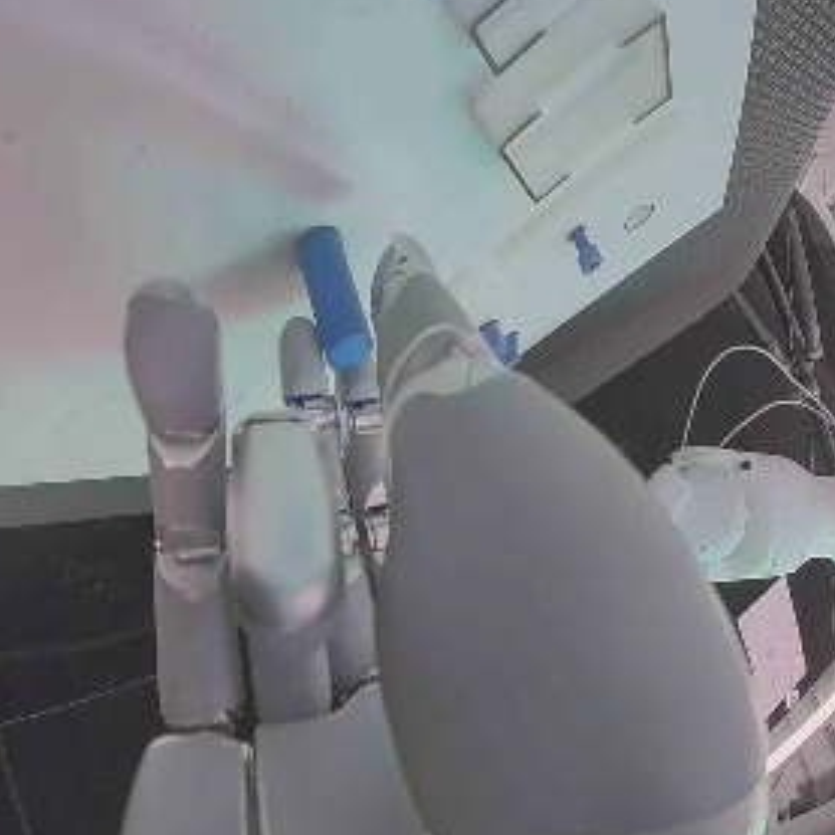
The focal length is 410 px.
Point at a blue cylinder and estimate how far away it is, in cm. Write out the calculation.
Pixel: (342, 321)
Edges: (312, 231), (354, 366)
Size in pixels = sqrt((354 - 312)^2 + (366 - 231)^2) = 141 px
Physical size: about 4.2 cm
Depth = focal length * physical size / size in pixels = 410 * 4.2 / 141 = 12.2 cm
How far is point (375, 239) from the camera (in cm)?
15.8
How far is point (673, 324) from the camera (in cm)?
58.6
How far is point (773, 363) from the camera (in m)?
0.659
